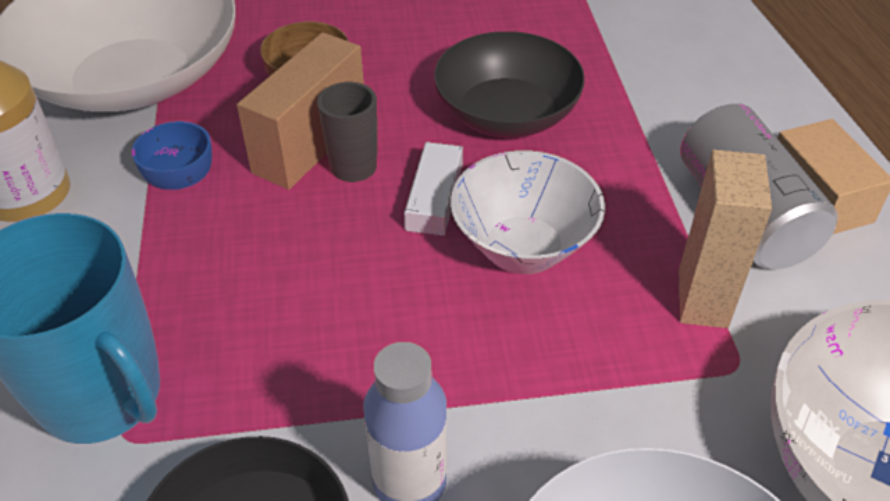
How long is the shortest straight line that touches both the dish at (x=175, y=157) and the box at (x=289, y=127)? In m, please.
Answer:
approx. 0.032 m
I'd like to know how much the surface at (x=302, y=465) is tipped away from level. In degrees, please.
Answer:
approx. 85 deg
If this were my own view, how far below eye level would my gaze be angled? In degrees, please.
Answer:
approx. 47 deg
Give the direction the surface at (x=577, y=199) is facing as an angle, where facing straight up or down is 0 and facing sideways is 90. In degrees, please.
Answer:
approx. 61 deg
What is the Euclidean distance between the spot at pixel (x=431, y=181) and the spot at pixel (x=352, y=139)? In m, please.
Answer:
approx. 0.069 m
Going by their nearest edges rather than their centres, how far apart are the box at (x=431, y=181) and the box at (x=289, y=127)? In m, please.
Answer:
approx. 0.076 m
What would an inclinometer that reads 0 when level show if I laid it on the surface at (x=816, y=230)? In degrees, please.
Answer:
approx. 90 deg
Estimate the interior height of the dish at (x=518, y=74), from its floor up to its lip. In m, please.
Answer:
approx. 0.035 m
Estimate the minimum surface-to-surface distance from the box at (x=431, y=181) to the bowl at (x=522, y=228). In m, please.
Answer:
approx. 0.016 m
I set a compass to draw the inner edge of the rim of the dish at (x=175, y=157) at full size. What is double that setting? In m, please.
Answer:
approx. 0.058 m
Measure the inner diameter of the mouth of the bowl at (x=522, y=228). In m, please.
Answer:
approx. 0.105 m
